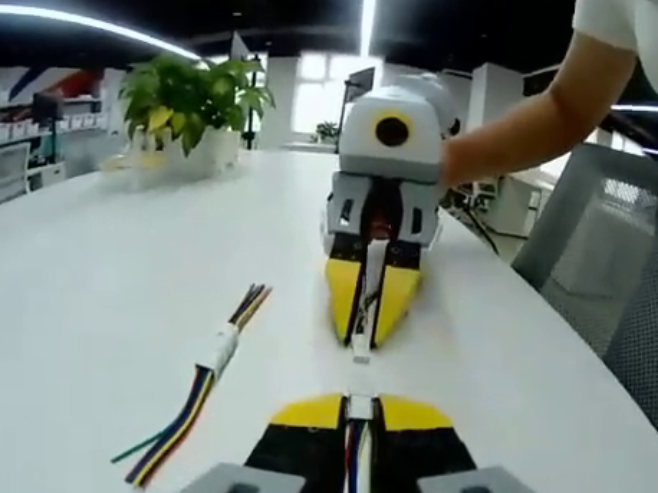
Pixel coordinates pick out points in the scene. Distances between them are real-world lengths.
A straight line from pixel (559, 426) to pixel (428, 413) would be 8.4 cm long.
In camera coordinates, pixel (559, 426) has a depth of 9.5 cm.
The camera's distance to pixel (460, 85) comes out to 493.8 cm.
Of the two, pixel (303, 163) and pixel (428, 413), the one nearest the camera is pixel (428, 413).
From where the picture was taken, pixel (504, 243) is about 300.8 cm away.
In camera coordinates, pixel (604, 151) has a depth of 20.3 cm.
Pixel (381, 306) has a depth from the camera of 16.9 cm.
